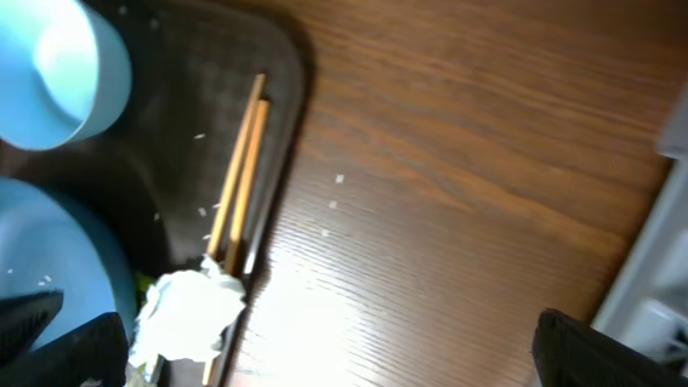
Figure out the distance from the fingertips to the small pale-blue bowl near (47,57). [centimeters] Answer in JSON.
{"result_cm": 36}
